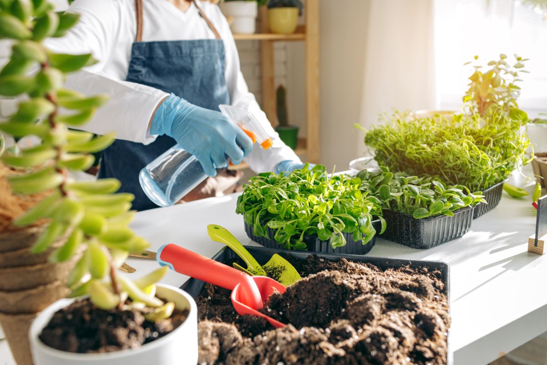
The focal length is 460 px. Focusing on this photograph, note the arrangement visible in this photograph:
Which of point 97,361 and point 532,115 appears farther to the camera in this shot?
point 532,115

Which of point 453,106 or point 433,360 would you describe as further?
point 453,106

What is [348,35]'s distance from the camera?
2656mm

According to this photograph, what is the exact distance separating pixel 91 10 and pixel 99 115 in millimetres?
343

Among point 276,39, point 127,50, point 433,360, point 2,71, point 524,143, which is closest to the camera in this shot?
point 2,71

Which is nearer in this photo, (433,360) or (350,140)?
(433,360)

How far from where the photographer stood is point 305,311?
54cm

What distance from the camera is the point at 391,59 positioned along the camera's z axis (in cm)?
229

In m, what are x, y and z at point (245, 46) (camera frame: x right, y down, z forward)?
(-0.17, -0.82, 2.82)

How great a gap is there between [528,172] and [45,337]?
1.25 metres

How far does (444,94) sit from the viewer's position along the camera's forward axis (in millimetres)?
2285

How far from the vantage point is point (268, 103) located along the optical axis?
2.85m

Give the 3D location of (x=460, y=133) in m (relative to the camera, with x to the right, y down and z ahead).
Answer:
(0.44, -0.12, 1.09)

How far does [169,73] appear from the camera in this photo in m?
1.58

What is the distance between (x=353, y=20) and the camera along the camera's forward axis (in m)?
2.62

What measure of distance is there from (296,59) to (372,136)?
1957mm

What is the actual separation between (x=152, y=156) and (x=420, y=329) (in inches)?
47.6

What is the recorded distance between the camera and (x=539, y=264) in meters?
0.81

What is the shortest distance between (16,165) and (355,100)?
2.49 metres

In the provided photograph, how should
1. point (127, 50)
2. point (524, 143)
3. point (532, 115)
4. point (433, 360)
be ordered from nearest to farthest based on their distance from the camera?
point (433, 360), point (524, 143), point (127, 50), point (532, 115)

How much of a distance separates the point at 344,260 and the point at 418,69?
1.77 meters

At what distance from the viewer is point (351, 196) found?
0.83 m

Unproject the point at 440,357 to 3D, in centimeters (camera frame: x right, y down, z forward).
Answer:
(17, 17, 46)
